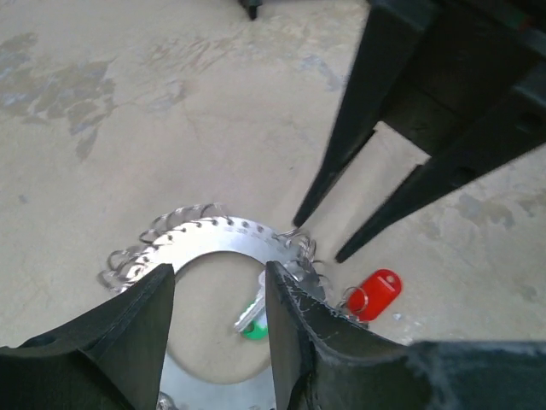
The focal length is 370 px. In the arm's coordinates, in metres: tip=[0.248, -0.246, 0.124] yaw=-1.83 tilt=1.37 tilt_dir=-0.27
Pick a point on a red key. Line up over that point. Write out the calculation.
Red key: pixel (373, 295)
Spot straight below the gripper: (218, 332)
Offset right in the picture ≈ 0.109 m
Offset up in the picture ≈ 0.026 m
Picture right, in the arm's axes = (cos(yaw), sin(yaw)) = (cos(-1.83), sin(-1.83)) = (-0.256, -0.967)
Picture up, in the arm's axes = (-sin(yaw), cos(yaw)) = (0.967, -0.256)
Move = offset right · picture right + offset up · picture up = 0.109 · (-0.256, -0.967) + 0.026 · (0.967, -0.256) = (-0.003, -0.112) m
Target = tip + move = (0.248, -0.246) + (-0.003, -0.112) = (0.245, -0.358) m
Length of the move = √((-0.003)² + (-0.112)²) = 0.112 m
Lined up already (within 0.02 m)? 0.112 ≥ 0.02, so no
